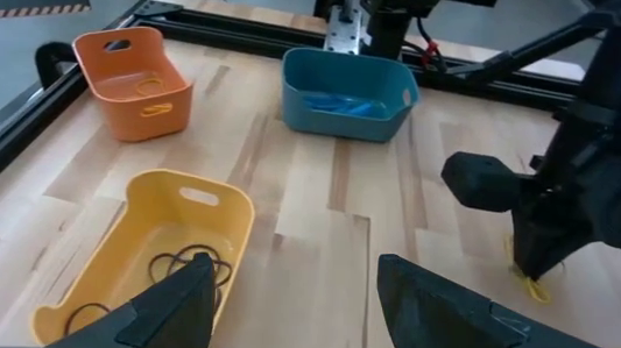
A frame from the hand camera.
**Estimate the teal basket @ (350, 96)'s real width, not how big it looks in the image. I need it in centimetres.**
It measures about 15.2 centimetres.

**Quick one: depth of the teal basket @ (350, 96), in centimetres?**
Somewhere near 49.3 centimetres.

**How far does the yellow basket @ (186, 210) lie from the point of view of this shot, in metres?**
Around 0.321 metres.

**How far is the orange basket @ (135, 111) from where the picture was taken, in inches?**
Close to 14.6 inches.

